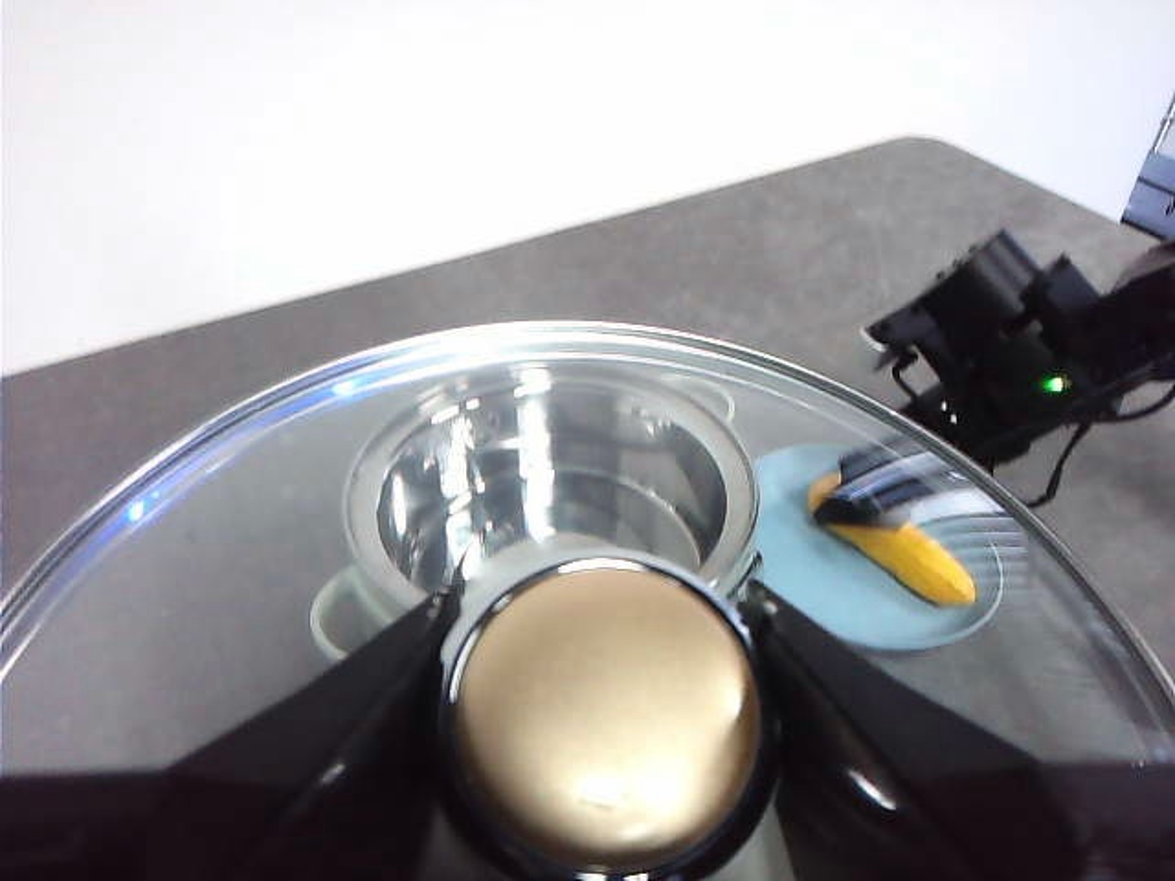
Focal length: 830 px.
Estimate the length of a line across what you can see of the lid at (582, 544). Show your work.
Actual span ≈ 20.0 cm
Endpoints: (53, 550), (1055, 540)
Apparent span = √((1055 - 53)² + (550 - 540)²) = 1002 px
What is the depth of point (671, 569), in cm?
11.0
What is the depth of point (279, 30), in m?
0.71
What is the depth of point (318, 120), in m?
0.77
